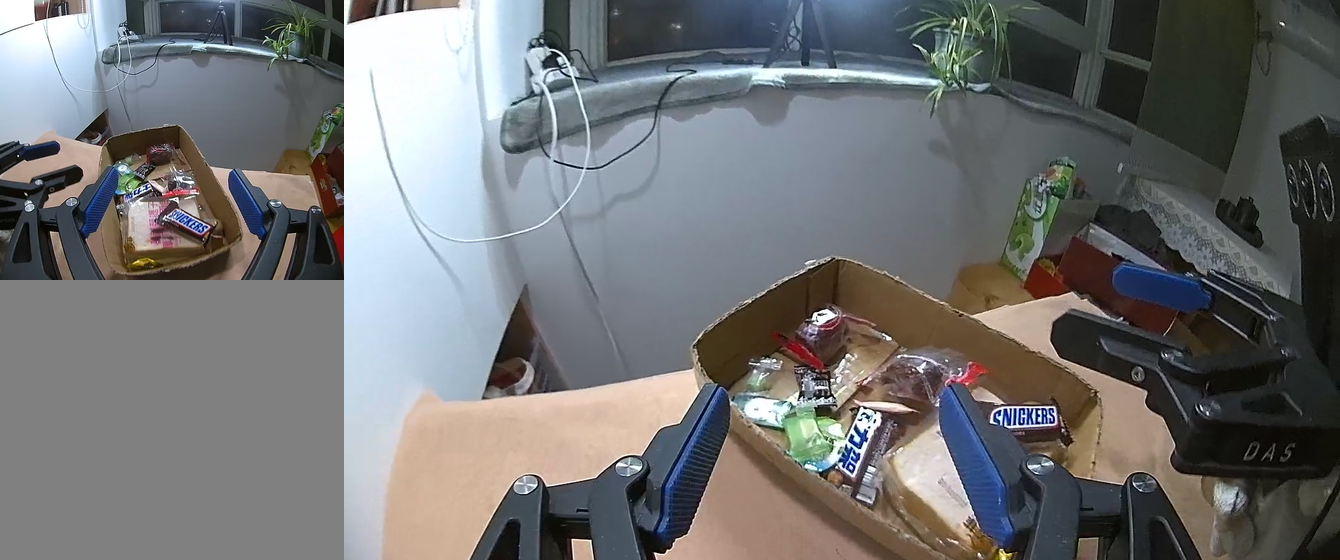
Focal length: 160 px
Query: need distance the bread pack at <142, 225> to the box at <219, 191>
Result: In the real scene, the bread pack at <142, 225> and the box at <219, 191> are separated by 11.9 centimeters, point to point.
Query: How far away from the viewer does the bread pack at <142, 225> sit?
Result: As far as I can tell, the bread pack at <142, 225> is 19.6 centimeters from the camera.
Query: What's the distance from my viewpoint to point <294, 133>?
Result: The camera sees point <294, 133> at a depth of 61.4 centimeters.
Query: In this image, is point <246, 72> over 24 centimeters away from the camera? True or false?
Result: true
